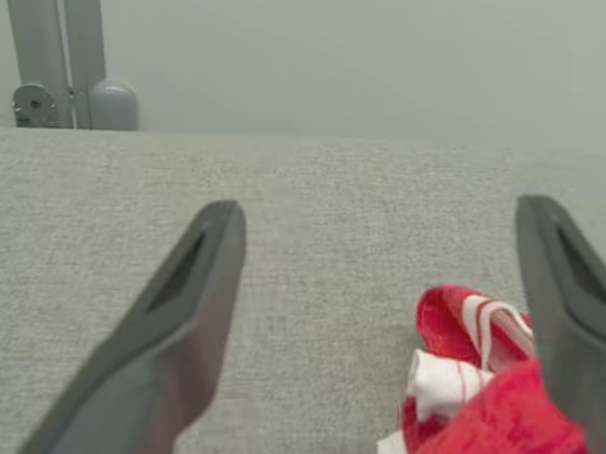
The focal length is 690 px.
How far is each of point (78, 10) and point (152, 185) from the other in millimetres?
351

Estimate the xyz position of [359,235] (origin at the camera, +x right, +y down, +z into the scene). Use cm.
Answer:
(2.4, 0.3, 29.5)

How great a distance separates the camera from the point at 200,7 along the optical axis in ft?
1.95

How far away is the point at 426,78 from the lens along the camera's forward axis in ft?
2.10

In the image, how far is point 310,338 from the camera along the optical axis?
244 mm

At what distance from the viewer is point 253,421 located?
0.708 ft

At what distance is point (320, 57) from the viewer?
62.5 centimetres

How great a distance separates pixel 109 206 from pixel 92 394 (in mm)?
231

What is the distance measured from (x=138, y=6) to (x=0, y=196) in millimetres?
346

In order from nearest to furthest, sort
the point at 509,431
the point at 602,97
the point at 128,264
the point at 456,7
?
1. the point at 509,431
2. the point at 128,264
3. the point at 456,7
4. the point at 602,97

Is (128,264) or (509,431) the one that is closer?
(509,431)

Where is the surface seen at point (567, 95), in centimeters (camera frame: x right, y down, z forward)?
(26.3, -13.1, 65.4)

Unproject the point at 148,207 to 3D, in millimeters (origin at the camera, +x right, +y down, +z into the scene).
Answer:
(-66, -9, 300)

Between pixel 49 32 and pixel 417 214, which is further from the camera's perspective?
pixel 49 32

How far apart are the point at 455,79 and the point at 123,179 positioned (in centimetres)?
41.3

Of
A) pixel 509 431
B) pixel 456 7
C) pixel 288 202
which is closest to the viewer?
pixel 509 431

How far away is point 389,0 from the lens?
1.935 feet

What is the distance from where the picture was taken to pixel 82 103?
653 mm

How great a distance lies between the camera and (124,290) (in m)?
0.25

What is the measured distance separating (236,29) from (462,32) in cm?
20.6

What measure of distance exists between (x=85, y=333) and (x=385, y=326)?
4.06 inches

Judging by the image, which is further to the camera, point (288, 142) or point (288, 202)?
point (288, 142)

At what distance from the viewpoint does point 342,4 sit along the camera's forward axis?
0.59 metres
